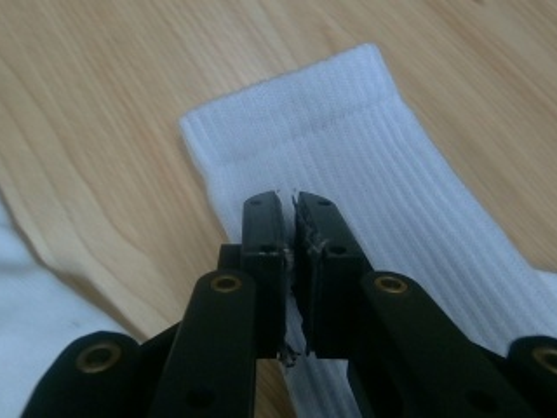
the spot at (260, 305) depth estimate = 8 centimetres
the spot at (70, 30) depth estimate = 13 centimetres
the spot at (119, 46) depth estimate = 13 centimetres
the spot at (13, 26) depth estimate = 12 centimetres
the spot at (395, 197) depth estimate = 10 centimetres
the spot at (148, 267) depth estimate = 11 centimetres
